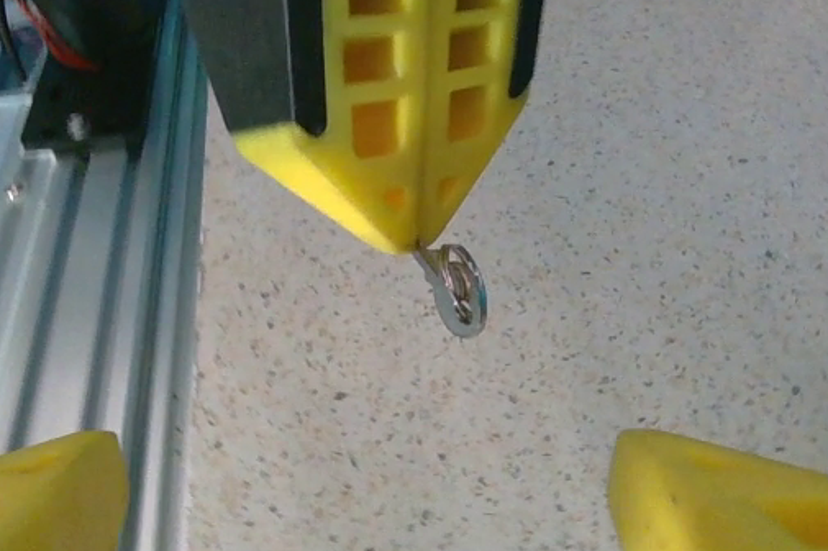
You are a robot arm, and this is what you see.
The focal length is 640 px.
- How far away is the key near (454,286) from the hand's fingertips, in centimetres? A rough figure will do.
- 4 centimetres
